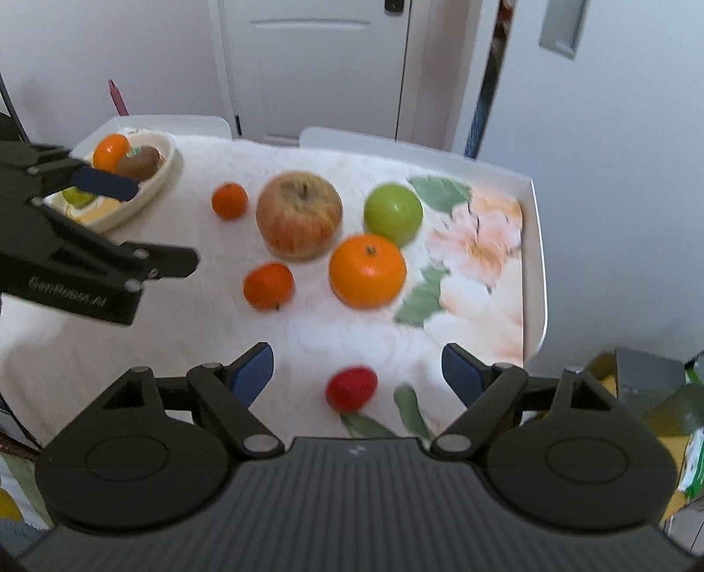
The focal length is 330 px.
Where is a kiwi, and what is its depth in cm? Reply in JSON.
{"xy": [140, 163], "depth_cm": 32.1}
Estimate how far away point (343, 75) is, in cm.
108.2
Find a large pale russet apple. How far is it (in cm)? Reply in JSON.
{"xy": [299, 207], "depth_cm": 23.6}
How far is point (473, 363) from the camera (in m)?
0.11
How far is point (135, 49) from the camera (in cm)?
71.4
